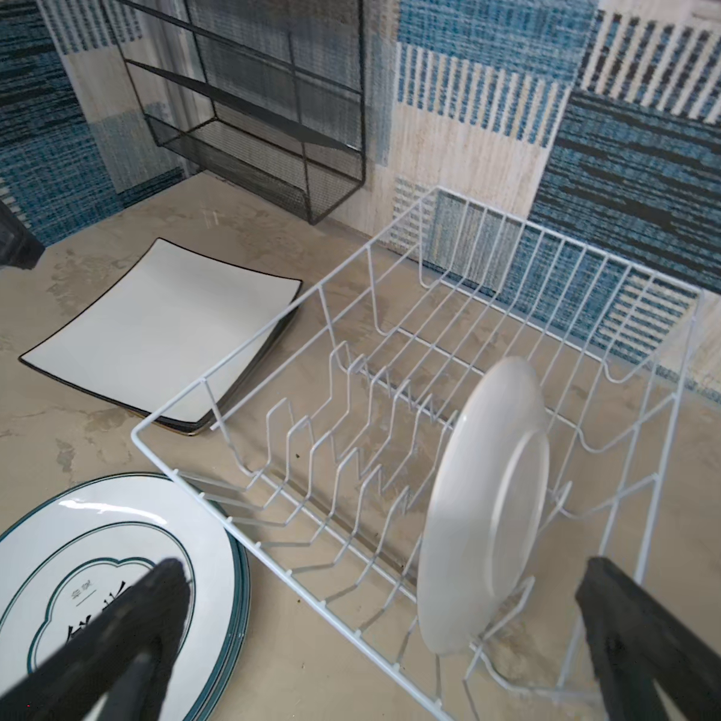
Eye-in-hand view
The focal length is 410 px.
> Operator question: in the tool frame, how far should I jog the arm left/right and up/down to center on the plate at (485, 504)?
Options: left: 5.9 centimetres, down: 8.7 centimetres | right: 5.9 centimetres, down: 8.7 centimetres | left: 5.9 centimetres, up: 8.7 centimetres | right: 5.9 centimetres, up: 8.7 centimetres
right: 5.9 centimetres, down: 8.7 centimetres
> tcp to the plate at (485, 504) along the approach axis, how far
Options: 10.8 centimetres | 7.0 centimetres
10.8 centimetres
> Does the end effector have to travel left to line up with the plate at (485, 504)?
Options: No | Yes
No
